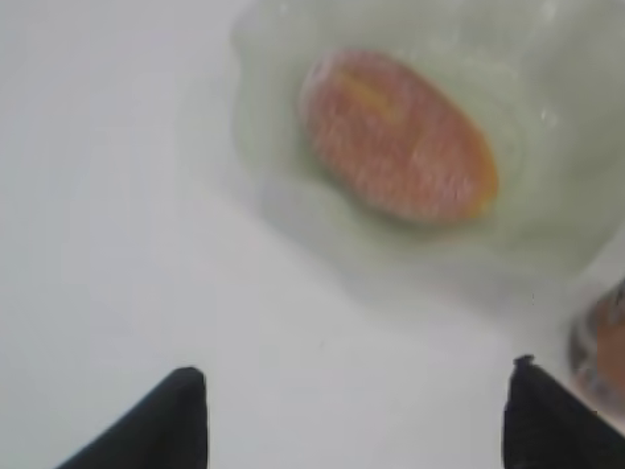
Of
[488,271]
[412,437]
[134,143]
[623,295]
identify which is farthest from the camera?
[134,143]

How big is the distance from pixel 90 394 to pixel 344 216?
0.451 feet

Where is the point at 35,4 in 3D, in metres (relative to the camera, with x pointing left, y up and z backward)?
(0.160, 0.133, -0.389)

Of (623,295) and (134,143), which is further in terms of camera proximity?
(134,143)

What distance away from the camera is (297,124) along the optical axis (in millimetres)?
324

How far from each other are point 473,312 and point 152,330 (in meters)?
0.145

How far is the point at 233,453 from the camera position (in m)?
0.266

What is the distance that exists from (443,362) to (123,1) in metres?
0.277

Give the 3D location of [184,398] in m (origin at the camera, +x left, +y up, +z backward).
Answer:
(0.020, -0.026, -0.105)

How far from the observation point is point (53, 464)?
10.43 inches

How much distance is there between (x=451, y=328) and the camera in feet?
0.957

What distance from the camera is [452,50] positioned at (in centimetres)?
36.8

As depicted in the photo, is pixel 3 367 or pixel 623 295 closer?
pixel 623 295

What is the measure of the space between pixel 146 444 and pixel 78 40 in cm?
33.5

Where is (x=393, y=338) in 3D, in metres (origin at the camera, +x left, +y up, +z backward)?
(-0.036, -0.047, -0.289)

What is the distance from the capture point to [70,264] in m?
0.307

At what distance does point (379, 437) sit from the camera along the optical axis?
26.9 centimetres

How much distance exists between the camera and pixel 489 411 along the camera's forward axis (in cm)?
27.4

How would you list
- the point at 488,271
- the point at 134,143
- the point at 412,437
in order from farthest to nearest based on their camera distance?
the point at 134,143, the point at 488,271, the point at 412,437

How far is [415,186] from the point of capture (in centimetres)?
28.1

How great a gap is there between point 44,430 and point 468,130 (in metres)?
0.218

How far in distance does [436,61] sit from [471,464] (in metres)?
0.219

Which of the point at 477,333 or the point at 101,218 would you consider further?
the point at 101,218
